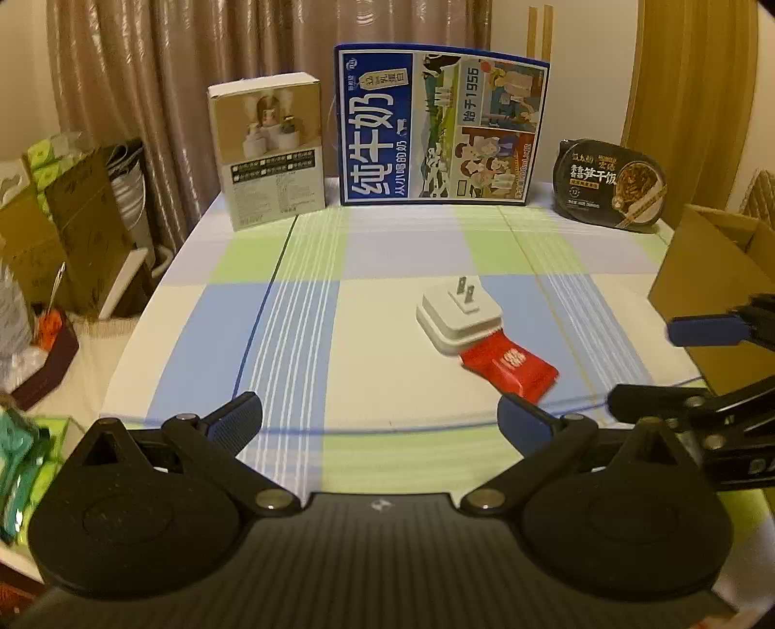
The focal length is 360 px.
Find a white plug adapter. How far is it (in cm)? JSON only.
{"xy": [456, 311], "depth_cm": 29.0}
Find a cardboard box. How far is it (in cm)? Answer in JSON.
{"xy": [85, 234], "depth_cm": 73.6}
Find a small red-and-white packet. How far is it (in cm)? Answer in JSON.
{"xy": [512, 370], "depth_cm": 25.4}
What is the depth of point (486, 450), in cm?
22.7
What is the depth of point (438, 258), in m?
0.395
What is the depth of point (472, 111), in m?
0.406
